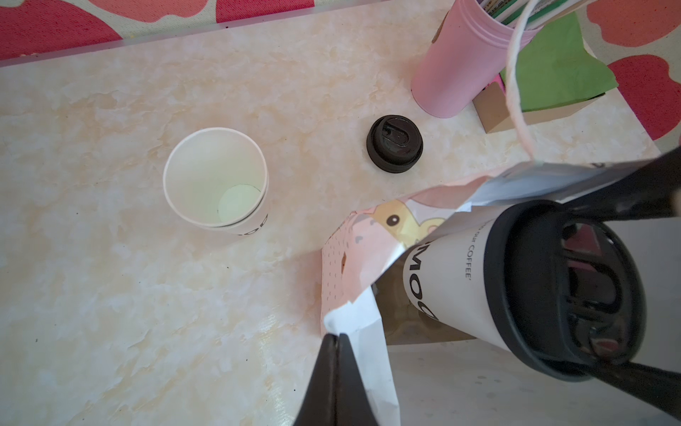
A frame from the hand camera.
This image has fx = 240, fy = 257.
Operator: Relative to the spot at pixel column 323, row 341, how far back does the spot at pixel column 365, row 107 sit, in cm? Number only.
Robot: 31.8
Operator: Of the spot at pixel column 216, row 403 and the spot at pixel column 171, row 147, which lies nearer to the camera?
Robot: spot at pixel column 216, row 403
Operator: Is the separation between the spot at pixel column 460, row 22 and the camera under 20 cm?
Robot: No
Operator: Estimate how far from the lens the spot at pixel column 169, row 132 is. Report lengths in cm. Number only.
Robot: 34.6
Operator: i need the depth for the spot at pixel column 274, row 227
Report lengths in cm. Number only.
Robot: 33.4
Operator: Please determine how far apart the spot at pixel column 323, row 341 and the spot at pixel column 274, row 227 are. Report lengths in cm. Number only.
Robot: 26.0
